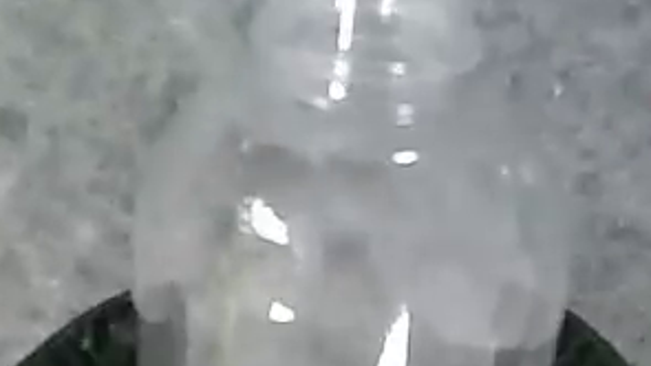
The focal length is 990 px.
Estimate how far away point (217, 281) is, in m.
0.124
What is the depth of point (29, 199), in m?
0.130
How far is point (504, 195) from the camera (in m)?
0.121
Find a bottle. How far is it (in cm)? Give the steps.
Location: (351, 228)
Edges: (135, 284), (563, 284)
Size in the image = 563 − 135 = 428 px
Actual size ≈ 5.5 cm
Depth = focal length × actual size / size in the image = 990 × 5.5 / 428 = 12.7 cm
